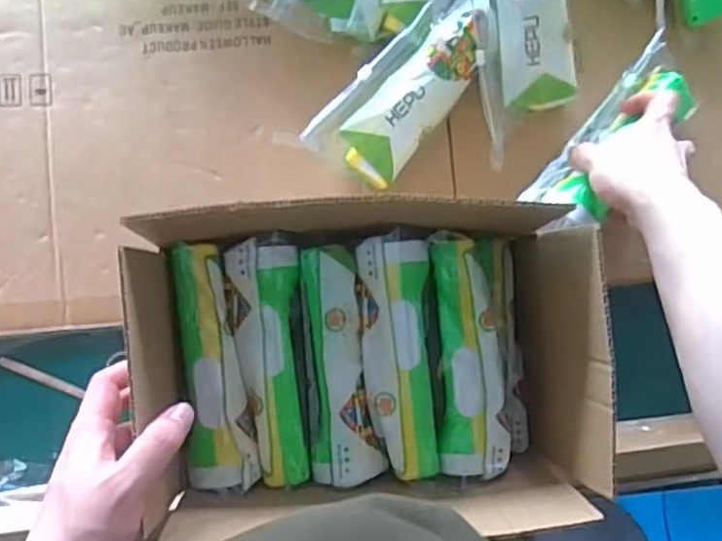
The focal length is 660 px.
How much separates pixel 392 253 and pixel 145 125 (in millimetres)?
264

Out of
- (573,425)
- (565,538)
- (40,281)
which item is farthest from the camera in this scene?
(565,538)

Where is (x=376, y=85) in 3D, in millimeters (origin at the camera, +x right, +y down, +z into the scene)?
(13, -148, 542)

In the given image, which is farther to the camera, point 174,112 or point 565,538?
point 565,538

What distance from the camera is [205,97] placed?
22.98 inches

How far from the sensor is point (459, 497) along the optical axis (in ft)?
1.43

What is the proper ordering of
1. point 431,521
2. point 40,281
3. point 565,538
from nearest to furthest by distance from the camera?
point 431,521 < point 40,281 < point 565,538

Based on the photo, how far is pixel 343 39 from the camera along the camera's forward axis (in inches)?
23.11

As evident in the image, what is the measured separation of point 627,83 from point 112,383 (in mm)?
461

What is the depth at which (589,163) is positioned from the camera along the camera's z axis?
0.51 m

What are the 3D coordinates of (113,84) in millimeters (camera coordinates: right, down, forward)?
(-211, -158, 584)

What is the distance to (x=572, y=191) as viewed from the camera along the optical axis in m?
0.55

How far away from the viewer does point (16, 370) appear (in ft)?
1.84

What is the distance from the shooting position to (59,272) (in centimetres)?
56.0

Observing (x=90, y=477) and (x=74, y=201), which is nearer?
(x=90, y=477)

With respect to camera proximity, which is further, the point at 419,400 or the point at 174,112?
the point at 174,112

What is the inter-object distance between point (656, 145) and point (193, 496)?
1.359 feet

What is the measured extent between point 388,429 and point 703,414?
200mm

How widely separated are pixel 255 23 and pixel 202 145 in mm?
118

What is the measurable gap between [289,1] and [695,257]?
38.2 centimetres

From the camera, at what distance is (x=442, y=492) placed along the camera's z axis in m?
0.44

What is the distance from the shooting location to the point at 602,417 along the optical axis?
0.39m

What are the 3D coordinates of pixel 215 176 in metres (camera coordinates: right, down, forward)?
(-0.123, -0.079, 0.573)
